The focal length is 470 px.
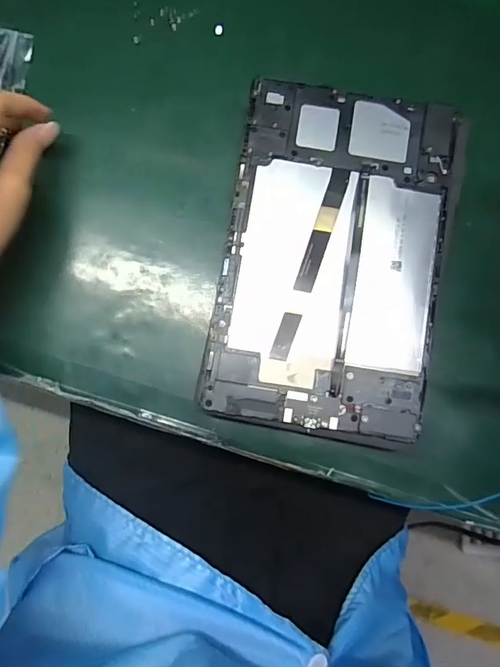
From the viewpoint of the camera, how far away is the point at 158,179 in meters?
0.359

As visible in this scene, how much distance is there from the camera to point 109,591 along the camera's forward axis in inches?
16.55

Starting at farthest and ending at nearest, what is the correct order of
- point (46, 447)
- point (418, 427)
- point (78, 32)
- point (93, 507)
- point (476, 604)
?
point (476, 604) > point (46, 447) > point (93, 507) > point (78, 32) > point (418, 427)

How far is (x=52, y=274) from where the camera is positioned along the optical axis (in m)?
0.336

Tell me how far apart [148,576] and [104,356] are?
0.220 meters

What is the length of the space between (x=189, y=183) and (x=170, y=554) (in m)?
0.326

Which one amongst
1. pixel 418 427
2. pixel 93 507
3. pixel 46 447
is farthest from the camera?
pixel 46 447

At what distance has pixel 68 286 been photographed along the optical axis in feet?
1.110

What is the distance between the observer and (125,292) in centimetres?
34.5

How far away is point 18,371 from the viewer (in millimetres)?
337

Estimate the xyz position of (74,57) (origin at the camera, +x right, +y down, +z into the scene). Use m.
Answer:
(-0.135, -0.212, 0.359)

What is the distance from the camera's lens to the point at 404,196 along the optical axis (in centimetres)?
33.4

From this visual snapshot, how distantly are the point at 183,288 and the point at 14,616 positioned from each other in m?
0.327

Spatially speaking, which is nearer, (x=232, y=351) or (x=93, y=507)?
(x=232, y=351)

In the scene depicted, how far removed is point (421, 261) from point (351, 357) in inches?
3.30

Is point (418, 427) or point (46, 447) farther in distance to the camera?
point (46, 447)

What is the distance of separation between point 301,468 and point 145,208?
22.7 cm

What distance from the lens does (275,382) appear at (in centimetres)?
31.8

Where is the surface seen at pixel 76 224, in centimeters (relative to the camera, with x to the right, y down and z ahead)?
(-12.6, -7.9, 34.0)

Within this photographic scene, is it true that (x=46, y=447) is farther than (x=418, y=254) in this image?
Yes

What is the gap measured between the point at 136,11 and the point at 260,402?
1.050 feet

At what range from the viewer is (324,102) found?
0.339 m

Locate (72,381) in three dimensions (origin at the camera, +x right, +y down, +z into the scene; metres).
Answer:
(-0.129, 0.035, 0.338)
